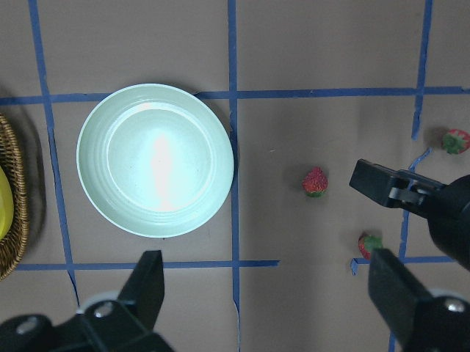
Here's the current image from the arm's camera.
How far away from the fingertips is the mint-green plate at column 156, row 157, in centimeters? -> 32.1
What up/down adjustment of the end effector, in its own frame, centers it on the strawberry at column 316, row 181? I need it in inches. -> 1.1 down
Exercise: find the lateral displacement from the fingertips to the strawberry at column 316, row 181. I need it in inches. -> 3.1 right
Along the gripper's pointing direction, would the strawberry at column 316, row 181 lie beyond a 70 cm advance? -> No.
